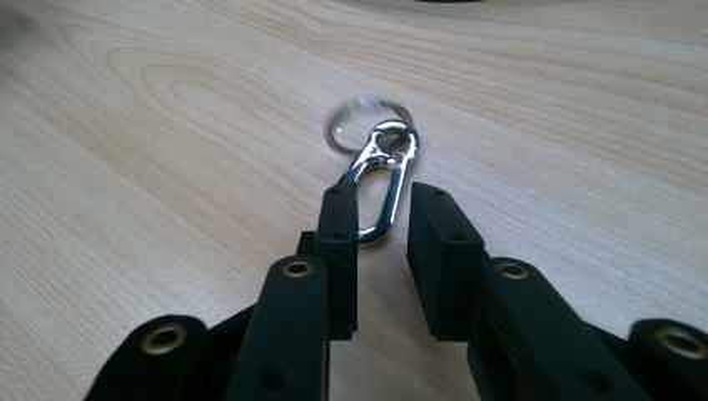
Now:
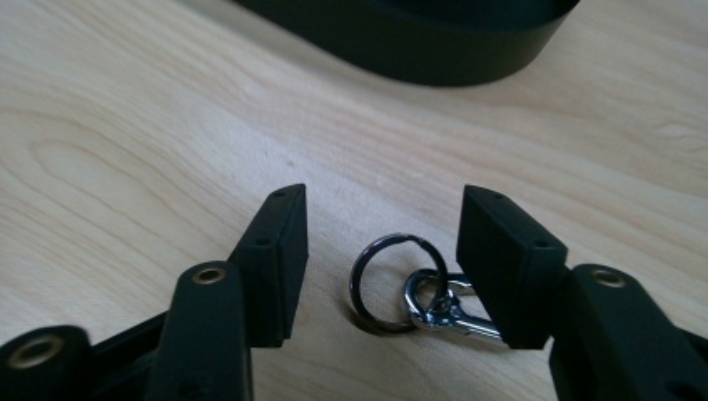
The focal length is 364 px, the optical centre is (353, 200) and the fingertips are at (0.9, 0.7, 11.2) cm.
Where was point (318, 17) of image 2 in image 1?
out of view
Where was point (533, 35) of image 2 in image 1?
out of view
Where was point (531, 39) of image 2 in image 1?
out of view
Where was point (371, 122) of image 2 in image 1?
[413, 38]
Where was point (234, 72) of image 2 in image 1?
[302, 18]
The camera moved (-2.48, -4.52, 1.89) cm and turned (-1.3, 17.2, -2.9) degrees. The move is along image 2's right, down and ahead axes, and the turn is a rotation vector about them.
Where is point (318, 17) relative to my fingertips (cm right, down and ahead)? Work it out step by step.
Same point in image 1: out of view, so can't triangulate
Estimated depth ~ 13.8 cm
Right of the camera = (x - centre x) * depth / focal length = (318 - 353) * 13.8 / 364 = -1.3 cm
Down from the camera = (y - centre y) * depth / focal length = (17 - 200) * 13.8 / 364 = -6.9 cm
From the fingertips = (right, down, depth) - fingertips = (-1.3, -6.9, 13.8) - (0.9, 0.7, 11.2) = (-2.2, -7.6, 2.6) cm
Between the fingers? no
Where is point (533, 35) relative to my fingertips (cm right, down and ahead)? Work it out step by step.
Same point in image 1: out of view, so can't triangulate
Estimated depth ~ 13.8 cm
Right of the camera = (x - centre x) * depth / focal length = (533 - 353) * 13.8 / 364 = 6.8 cm
Down from the camera = (y - centre y) * depth / focal length = (35 - 200) * 13.8 / 364 = -6.3 cm
From the fingertips = (right, down, depth) - fingertips = (6.8, -6.3, 13.8) - (0.9, 0.7, 11.2) = (5.9, -7.0, 2.6) cm
Between the fingers? no
